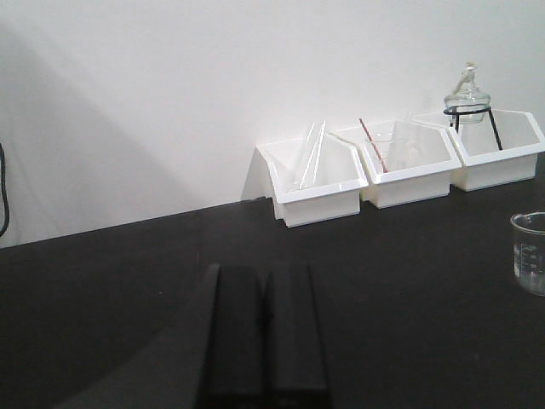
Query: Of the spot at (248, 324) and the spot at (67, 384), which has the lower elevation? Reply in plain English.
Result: Of the spot at (248, 324) and the spot at (67, 384), the spot at (67, 384) is lower.
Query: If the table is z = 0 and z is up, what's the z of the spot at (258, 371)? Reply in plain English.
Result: The spot at (258, 371) is 21.5 centimeters above the table.
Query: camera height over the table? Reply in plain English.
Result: The camera is 26.8 centimeters above the table.
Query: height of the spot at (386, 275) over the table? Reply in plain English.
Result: Relative to the table, the height of the spot at (386, 275) is 0.0 centimeters.
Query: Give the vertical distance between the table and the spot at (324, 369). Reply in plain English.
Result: The spot at (324, 369) is 21.4 centimeters above the table.
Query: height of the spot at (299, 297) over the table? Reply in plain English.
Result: Relative to the table, the height of the spot at (299, 297) is 21.6 centimeters.
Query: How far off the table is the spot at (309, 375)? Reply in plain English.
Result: Relative to the table, the height of the spot at (309, 375) is 21.4 centimeters.
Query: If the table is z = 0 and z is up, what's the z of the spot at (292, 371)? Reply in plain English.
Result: Measured up from the table, the spot at (292, 371) is at 21.5 centimeters.
